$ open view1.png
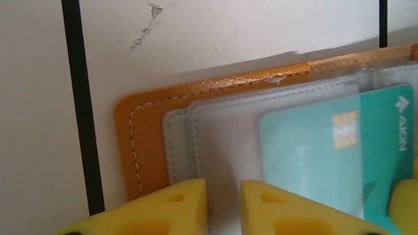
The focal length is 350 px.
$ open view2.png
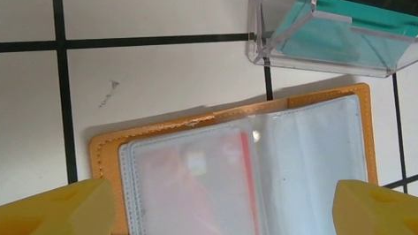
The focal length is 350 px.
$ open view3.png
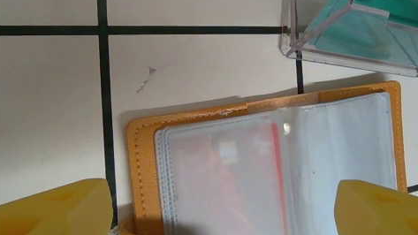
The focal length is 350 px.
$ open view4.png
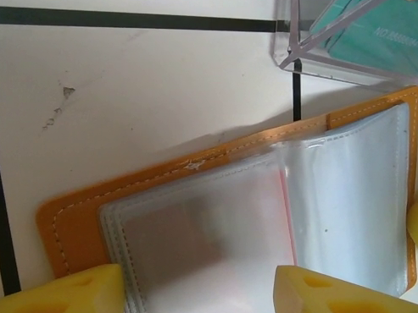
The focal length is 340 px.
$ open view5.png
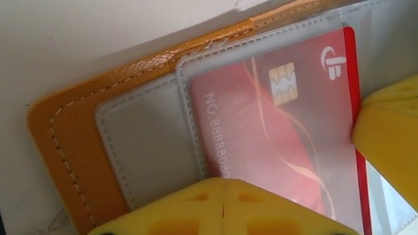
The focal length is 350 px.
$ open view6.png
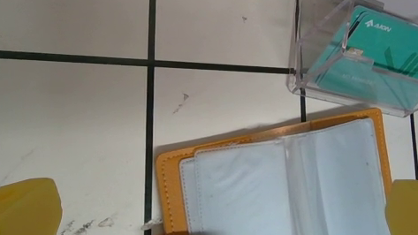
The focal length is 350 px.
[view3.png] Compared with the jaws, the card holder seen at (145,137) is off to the left.
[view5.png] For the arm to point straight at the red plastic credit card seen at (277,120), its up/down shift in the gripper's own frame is 15mm up.
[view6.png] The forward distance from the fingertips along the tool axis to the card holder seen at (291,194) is 81mm.
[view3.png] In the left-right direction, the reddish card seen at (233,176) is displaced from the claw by 5mm to the right.
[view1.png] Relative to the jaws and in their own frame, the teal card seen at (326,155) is 31mm to the right, 3mm up and 13mm forward.
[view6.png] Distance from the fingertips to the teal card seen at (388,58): 168mm.
